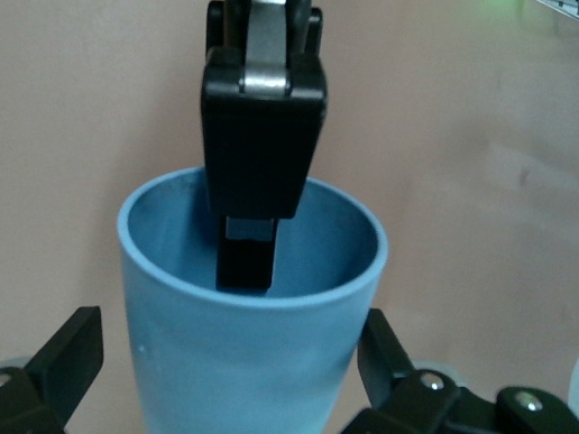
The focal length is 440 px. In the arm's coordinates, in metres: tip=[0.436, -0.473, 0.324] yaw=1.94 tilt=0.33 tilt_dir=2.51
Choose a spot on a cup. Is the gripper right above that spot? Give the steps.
Cup: pixel (229, 363)
Where the gripper would land: (229, 333)
Gap right in the picture ≈ -0.011 m
Gap up in the picture ≈ 0.007 m, after correcting for the viewing angle (in raw pixels, the point is below the landing spot)
Picture right, in the arm's axes = (cos(yaw), sin(yaw)) = (cos(1.94), sin(1.94)) = (-0.361, 0.933)
Picture up, in the arm's axes = (-sin(yaw), cos(yaw)) = (-0.933, -0.361)
Move = gap right × picture right + gap up × picture up = -0.011 × (-0.361, 0.933) + 0.007 × (-0.933, -0.361) = (-0.003, -0.013) m
New position = tip + move = (0.436, -0.473) + (-0.003, -0.013) = (0.433, -0.486) m
Length of the move = √((-0.003)² + (-0.013)²) = 0.013 m
Lined up (within 0.02 m)? 0.013 < 0.02, so yes
